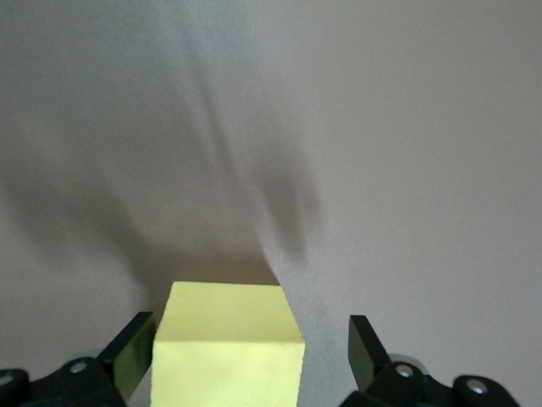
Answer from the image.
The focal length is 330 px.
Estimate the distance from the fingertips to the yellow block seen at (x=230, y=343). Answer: The gap is 1.3 inches.
